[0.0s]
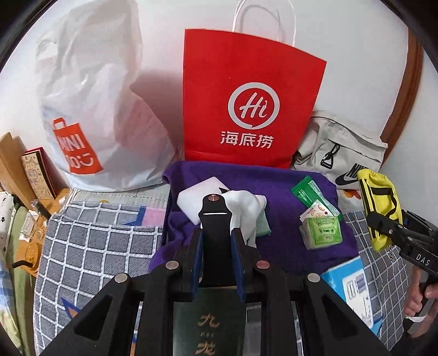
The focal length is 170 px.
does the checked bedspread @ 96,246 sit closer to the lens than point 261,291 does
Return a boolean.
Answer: False
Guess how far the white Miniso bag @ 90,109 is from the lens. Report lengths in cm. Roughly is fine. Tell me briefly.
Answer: Its depth is about 14 cm.
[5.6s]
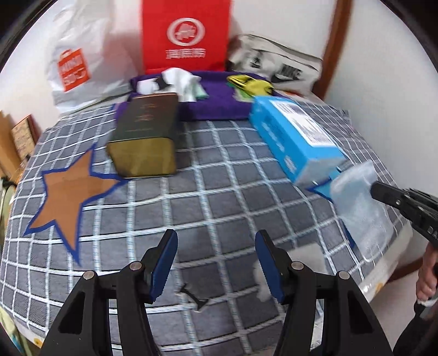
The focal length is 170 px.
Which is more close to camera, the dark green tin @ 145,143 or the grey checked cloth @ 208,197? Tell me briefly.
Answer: The dark green tin, it seems.
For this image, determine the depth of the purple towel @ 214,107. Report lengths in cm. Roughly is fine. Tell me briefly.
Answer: Around 26 cm.
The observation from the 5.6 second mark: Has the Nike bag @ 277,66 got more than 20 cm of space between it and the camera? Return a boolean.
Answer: True
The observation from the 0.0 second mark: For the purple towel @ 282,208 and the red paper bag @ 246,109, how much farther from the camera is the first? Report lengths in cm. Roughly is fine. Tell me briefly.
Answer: Roughly 6 cm farther from the camera.
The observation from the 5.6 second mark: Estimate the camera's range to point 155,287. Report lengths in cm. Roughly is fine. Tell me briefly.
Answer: Roughly 7 cm.
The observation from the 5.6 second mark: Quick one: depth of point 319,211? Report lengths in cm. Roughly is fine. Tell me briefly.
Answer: Approximately 20 cm.
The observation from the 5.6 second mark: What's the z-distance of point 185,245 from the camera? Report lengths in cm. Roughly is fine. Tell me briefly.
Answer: Close to 16 cm.
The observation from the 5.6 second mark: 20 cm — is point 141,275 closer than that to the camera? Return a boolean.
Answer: True
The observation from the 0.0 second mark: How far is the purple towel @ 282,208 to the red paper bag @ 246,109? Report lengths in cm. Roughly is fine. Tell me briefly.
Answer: Looks like 19 cm.
